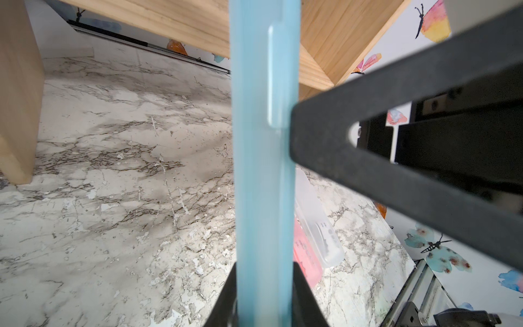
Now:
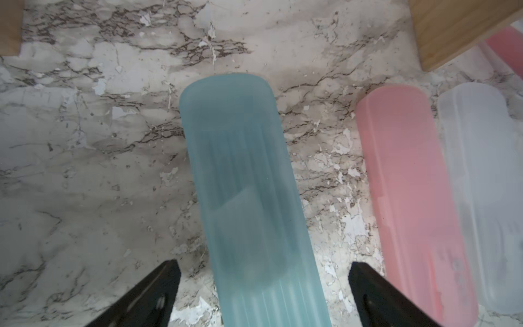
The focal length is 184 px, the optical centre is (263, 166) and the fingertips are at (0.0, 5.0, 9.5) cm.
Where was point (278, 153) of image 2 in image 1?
[208, 213]
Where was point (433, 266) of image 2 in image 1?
[295, 249]
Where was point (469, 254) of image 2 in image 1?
[310, 241]
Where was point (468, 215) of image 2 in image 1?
[305, 223]
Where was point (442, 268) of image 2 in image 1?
[298, 249]
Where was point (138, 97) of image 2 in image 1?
[118, 196]
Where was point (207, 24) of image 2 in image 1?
[158, 155]
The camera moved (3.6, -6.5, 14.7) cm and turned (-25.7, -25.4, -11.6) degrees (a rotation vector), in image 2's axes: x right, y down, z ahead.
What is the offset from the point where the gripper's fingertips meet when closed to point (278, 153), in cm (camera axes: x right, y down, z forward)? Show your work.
Match in image 1: (208, 213)
Lens distortion: small, but non-square pixels can throw off triangulation
Estimated depth ≈ 16.6 cm
Right of the camera = (x − centre x) × depth ÷ focal length = (278 − 263) × 16.6 ÷ 184 = 1.4 cm
Down from the camera = (y − centre y) × depth ÷ focal length = (153 − 166) × 16.6 ÷ 184 = -1.2 cm
Offset = (right, down, depth) − fingertips = (1.4, -1.2, 16.6) − (0.0, 5.0, 9.5) = (1.4, -6.2, 7.1) cm
Between the fingers? no
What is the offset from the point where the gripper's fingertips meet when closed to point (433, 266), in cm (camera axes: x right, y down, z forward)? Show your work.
Match in image 1: (295, 249)
Lens distortion: small
Without the rotation = (295, 249) rotated by (25.7, 25.4, 11.6) degrees = (373, 180)
Parallax in y = 180 − 266 = -86 px
Pixels from centre = 180 − 166 = 14 px
Depth = (focal length × move down − pixels from centre × move ahead) ÷ parallax = (184 × (-6.5) − 14 × 14.7) ÷ (-86) = (-1196 − 205.8) ÷ (-86) = -1401.8 ÷ (-86) = 16.3 cm
Right of the camera ≈ 15.1 cm
Down from the camera ≈ 8.3 cm
Offset = (right, down, depth) − fingertips = (15.1, 8.3, 16.3) − (0.0, 5.0, 9.5) = (15.1, 3.3, 6.8) cm
Between the fingers? no
